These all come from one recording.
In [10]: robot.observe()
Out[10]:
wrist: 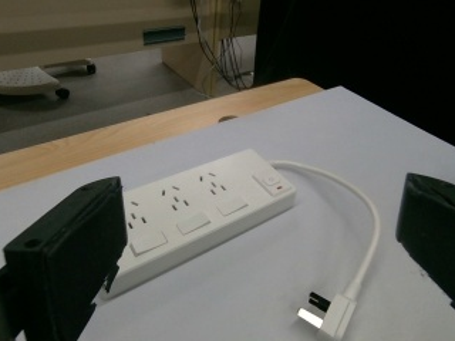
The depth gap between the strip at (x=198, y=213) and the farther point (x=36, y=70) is 1.35 m.
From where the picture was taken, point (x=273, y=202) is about 0.32 m away.
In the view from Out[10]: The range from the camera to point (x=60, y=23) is 1.19 m.
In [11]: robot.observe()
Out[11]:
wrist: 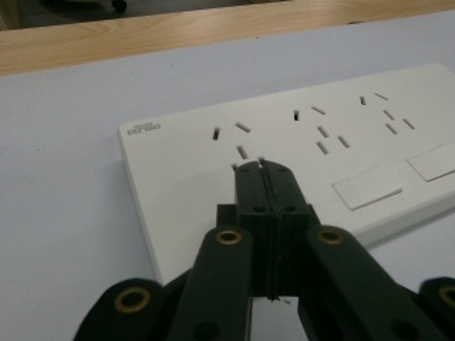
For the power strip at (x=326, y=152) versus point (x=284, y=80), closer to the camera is the power strip at (x=326, y=152).
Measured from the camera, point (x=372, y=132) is 0.16 m away.
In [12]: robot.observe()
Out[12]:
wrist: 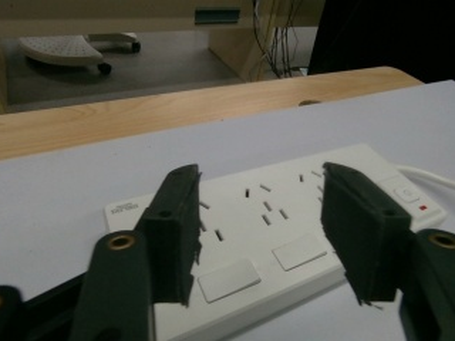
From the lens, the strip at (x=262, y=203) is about 0.19 m away.
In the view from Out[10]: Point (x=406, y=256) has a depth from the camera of 0.31 m.
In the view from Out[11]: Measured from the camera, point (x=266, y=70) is 0.22 m away.
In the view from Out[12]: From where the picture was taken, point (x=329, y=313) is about 0.17 m away.
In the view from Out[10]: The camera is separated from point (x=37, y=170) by 0.38 m.
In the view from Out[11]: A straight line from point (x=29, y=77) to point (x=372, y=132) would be 0.21 m long.
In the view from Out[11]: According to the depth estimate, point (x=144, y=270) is 0.13 m from the camera.
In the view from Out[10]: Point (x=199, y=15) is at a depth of 1.46 m.
